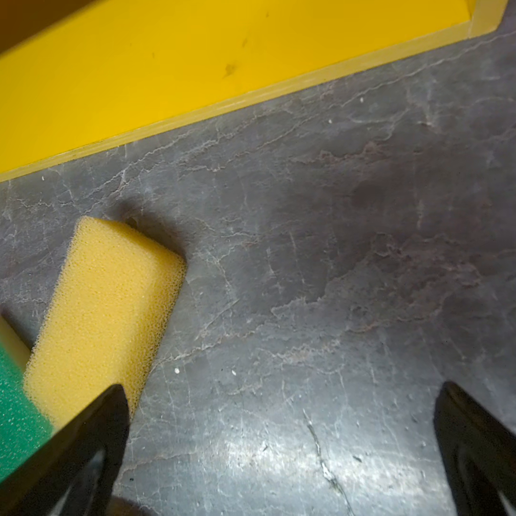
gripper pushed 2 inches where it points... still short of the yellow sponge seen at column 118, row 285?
Yes.
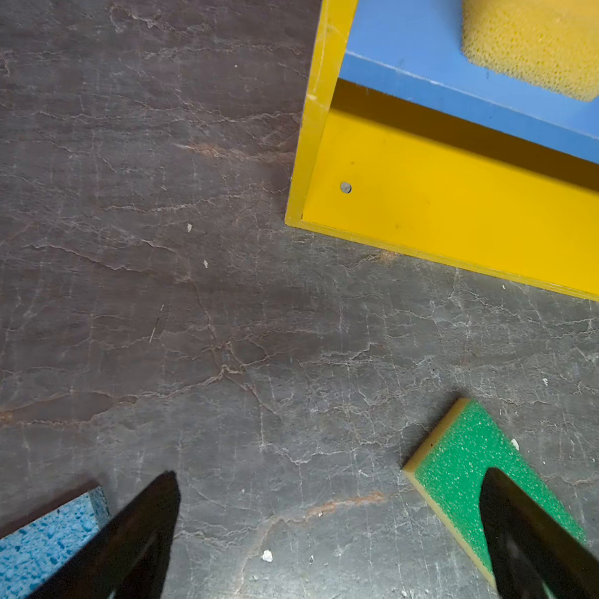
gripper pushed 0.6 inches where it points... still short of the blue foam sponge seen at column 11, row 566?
Yes.
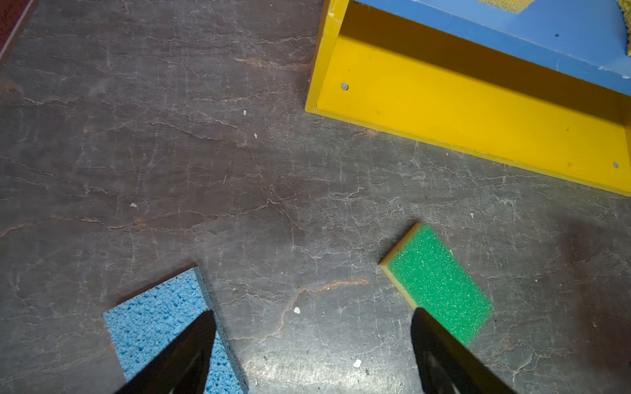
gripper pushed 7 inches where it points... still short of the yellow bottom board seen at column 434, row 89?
Yes.
